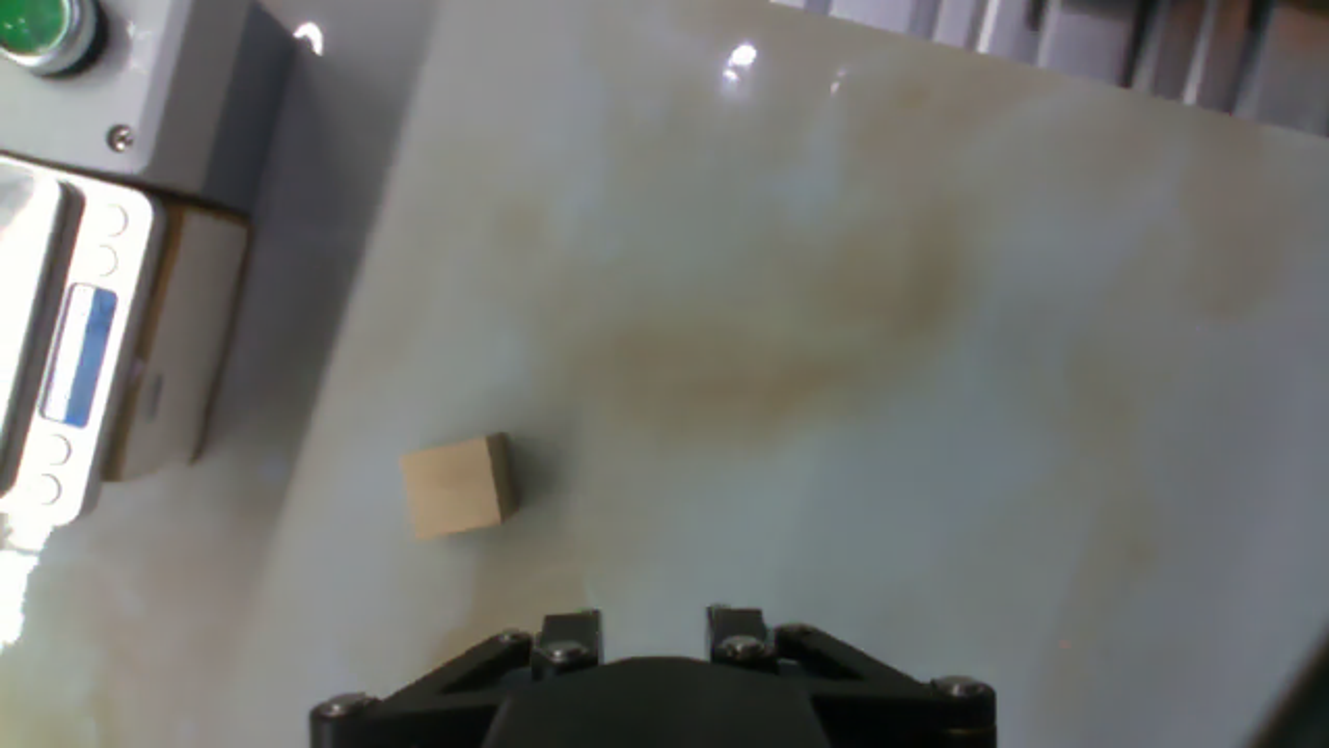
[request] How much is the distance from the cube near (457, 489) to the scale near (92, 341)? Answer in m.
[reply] 0.116
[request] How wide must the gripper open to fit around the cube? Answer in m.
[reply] 0.036
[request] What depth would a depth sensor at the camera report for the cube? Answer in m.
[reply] 0.317
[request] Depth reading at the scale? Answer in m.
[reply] 0.276
